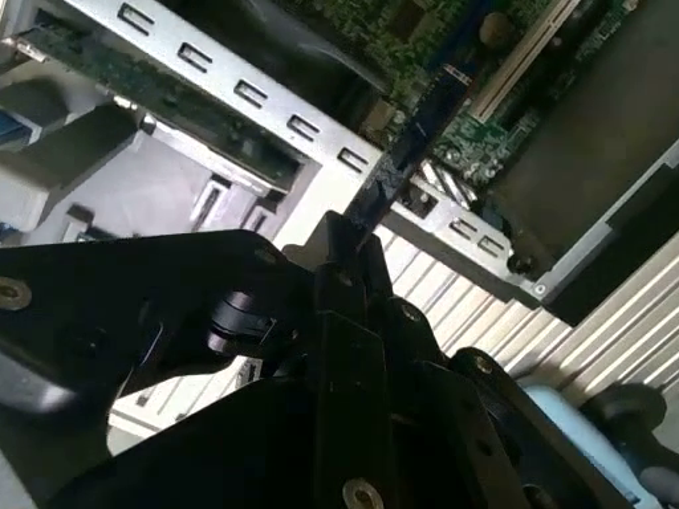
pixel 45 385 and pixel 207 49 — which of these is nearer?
pixel 45 385

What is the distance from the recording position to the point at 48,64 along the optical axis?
332 millimetres

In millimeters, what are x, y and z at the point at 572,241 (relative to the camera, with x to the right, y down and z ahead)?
(102, -5, 231)

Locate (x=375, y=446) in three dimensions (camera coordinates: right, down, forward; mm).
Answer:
(5, 26, 71)

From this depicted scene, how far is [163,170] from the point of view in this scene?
36.5 centimetres

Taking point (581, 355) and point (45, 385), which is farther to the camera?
point (581, 355)

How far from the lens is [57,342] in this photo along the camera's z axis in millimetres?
69

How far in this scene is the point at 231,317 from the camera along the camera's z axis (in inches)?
4.08

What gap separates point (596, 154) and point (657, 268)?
0.607ft

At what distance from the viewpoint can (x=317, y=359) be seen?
0.084 metres

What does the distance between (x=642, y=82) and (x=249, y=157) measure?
21.9cm

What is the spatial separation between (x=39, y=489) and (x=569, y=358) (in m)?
0.472

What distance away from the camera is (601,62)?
1.075ft

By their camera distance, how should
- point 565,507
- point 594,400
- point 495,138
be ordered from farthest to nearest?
point 594,400 > point 495,138 > point 565,507

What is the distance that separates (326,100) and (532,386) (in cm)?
34.4

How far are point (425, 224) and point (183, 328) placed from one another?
0.438 ft

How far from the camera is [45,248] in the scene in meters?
0.084

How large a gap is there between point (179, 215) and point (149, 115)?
10.9 centimetres

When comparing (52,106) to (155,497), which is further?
(52,106)

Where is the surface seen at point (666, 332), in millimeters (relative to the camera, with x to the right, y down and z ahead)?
(280, 67, 451)

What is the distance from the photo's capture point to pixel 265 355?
108mm

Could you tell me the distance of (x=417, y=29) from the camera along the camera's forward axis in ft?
1.067

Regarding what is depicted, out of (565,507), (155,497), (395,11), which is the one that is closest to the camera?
(155,497)
